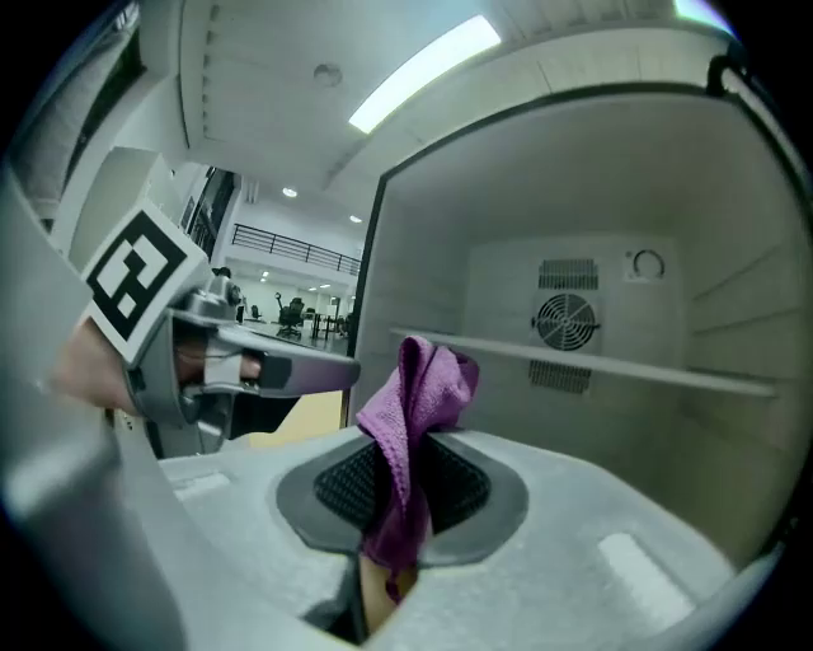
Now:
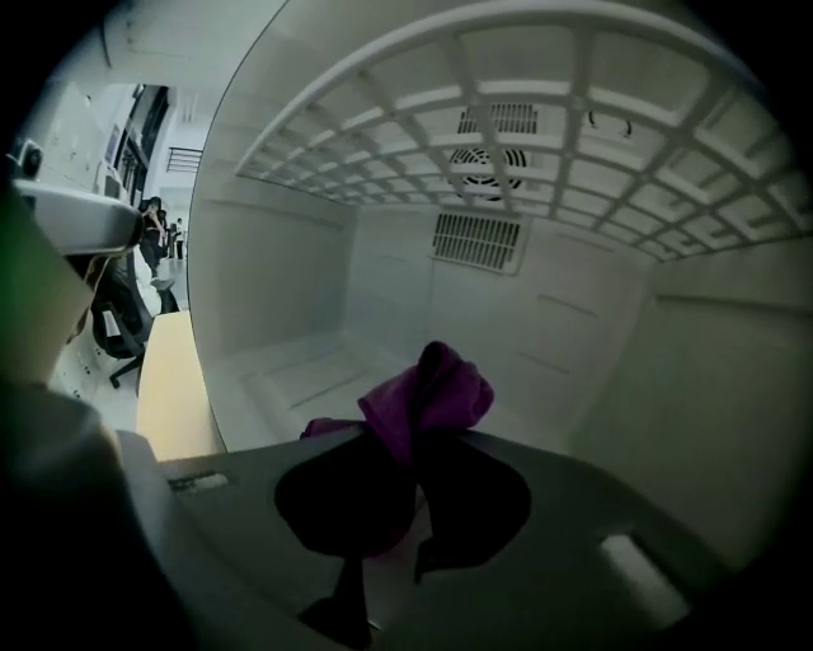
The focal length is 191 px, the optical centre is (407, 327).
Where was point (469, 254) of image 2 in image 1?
[557, 386]
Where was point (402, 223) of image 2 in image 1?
[503, 359]
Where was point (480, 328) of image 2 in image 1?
[567, 437]
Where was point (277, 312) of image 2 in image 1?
hidden
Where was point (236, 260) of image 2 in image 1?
hidden
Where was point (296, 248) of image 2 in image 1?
hidden
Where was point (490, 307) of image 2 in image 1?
[574, 422]
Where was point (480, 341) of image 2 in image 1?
[567, 446]
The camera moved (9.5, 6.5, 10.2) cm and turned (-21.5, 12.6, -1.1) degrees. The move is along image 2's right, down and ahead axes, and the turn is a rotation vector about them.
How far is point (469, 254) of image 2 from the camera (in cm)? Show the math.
In image 1: (557, 386)
Lens distortion: too large to triangulate
Depth ≈ 18.3 cm
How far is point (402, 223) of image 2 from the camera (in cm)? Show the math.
In image 1: (503, 359)
Lens distortion: too large to triangulate
Depth ≈ 21.7 cm
